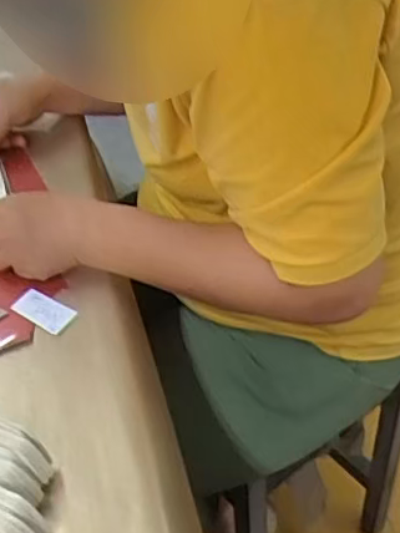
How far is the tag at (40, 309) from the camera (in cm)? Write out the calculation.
Opposite edges: (19, 297), (68, 325)
Actual span: about 4.6 cm
Span in the image = sqrt((68 - 19)^2 + (325 - 297)^2) = 56 px
Focal length: about 720 px
Distance from the camera = focal length * actual span / span in the image = 720 * 4.6 / 56 = 59.1 cm
